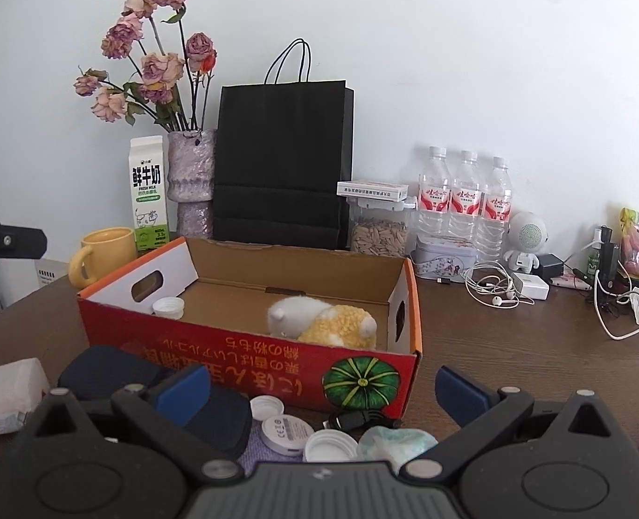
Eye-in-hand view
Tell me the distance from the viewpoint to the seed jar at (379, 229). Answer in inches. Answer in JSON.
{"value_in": 22.9}

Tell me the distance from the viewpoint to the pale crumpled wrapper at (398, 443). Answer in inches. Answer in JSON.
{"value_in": 6.5}

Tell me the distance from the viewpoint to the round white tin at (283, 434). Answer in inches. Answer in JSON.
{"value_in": 8.7}

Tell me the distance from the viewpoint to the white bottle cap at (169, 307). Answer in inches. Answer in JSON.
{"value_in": 15.5}

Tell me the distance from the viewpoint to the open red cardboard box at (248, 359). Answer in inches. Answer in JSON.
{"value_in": 10.1}

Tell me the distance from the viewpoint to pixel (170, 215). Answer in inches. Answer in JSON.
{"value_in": 28.5}

